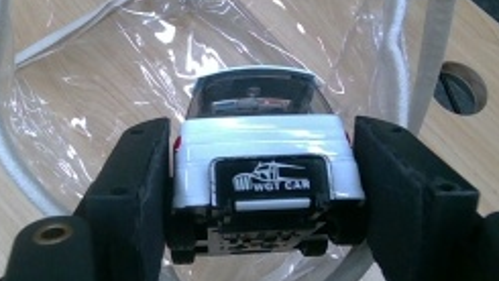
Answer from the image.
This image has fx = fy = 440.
The car at (265, 188) is how far from the camera?

9.0cm

How wide is the car at (265, 188), so I know how far to open the claw?

3.9cm

